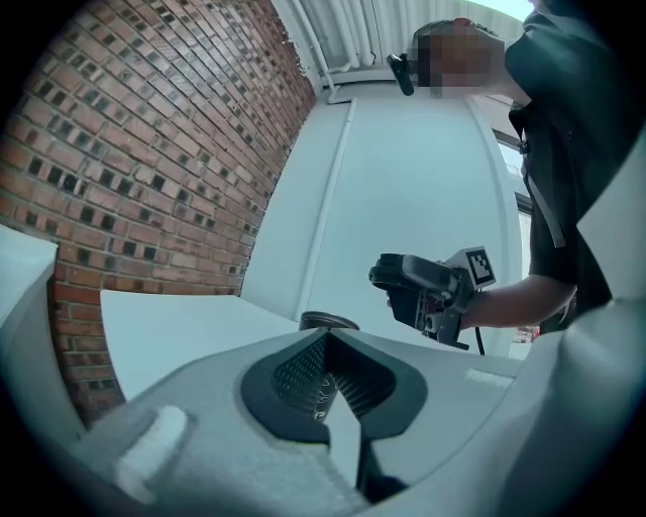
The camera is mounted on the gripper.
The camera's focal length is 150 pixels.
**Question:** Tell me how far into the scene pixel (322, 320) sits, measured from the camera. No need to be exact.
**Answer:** 17 centimeters, roughly.

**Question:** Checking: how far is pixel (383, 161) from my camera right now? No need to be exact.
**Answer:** It's roughly 72 centimeters from the lens.

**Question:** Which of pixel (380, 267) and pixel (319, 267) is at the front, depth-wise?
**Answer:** Pixel (380, 267), I think.

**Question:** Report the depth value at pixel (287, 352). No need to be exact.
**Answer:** I'd estimate 7 centimeters.

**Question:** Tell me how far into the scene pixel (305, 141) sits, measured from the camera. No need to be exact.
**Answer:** The depth is 92 centimeters.

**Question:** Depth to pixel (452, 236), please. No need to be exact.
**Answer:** 54 centimeters.

